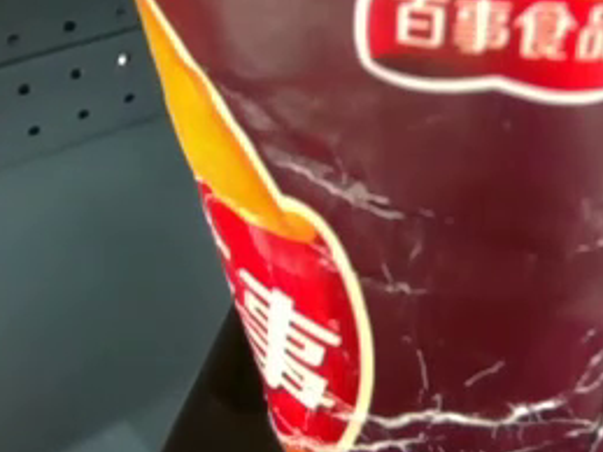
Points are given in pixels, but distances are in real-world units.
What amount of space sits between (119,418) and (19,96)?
0.15 metres

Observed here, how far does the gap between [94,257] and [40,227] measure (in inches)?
1.14

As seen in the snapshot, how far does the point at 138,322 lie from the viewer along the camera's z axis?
323 mm

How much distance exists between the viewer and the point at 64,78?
1.175 feet

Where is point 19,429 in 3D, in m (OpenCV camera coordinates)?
(-0.099, 0.073, 0.285)

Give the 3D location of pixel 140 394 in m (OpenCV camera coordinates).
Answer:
(-0.060, 0.064, 0.299)

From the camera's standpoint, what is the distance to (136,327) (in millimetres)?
321

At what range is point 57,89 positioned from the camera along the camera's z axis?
0.36 m

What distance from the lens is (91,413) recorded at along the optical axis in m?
0.29

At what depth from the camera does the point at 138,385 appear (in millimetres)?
303

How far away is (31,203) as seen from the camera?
0.36m

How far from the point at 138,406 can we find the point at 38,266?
0.08m

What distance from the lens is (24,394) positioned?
0.29 m

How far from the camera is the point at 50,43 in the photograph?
0.34 m

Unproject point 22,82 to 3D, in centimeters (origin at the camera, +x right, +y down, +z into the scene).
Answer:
(-12.0, -6.2, 34.6)
